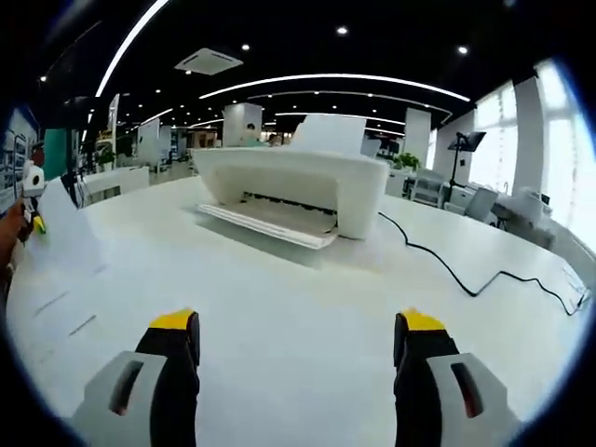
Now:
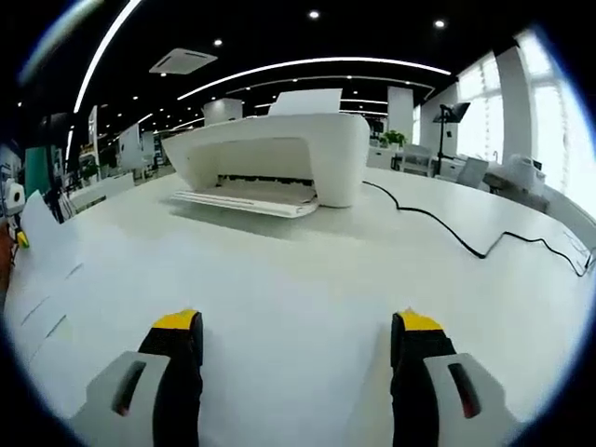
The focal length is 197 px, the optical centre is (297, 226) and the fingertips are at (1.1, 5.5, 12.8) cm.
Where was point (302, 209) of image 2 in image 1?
[324, 240]
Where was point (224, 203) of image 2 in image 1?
[254, 226]
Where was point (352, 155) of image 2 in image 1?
[374, 198]
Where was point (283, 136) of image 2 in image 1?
[313, 172]
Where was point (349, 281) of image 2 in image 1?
[360, 309]
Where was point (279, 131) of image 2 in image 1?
[310, 167]
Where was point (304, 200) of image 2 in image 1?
[325, 230]
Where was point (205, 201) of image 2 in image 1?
[234, 220]
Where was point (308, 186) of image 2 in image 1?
[329, 215]
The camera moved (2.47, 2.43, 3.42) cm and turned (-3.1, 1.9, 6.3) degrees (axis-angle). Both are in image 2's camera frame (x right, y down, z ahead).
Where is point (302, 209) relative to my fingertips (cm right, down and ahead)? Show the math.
Same point in image 1: (324, 240)
Lens distortion: small
Without the rotation = (324, 240) rotated by (3.1, -1.9, -6.3) degrees = (318, 227)
Disparity in y = 227 - 209 = 18 px
Pixels from centre = 227 - 226 = 1 px
Depth = (focal length * move down - pixels from centre * move ahead) / disparity = (197 * 2.43 - 1 * 3.42) / 18 = (478.71 - 3.42) / 18 = 475.29 / 18 = 26.4 cm
Right of the camera = (x - centre x) * depth / focal length = (302 - 297) * 26.4 / 197 = 0.7 cm
Down from the camera = (y - centre y) * depth / focal length = (209 - 226) * 26.4 / 197 = -2.3 cm
From the fingertips = (right, down, depth) - fingertips = (0.7, -2.3, 26.4) - (1.1, 5.5, 12.8) = (-0.4, -7.8, 13.6) cm
Between the fingers? no
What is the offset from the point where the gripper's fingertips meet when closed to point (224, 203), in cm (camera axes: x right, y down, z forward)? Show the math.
Same point in image 1: (254, 226)
Lens distortion: too large to triangulate
Estimated depth: about 26.9 cm
Right of the camera: about -10.4 cm
Down from the camera: about -3.3 cm
From the fingertips = (right, down, depth) - fingertips = (-10.4, -3.3, 26.9) - (1.1, 5.5, 12.8) = (-11.5, -8.8, 14.1) cm
Between the fingers? no
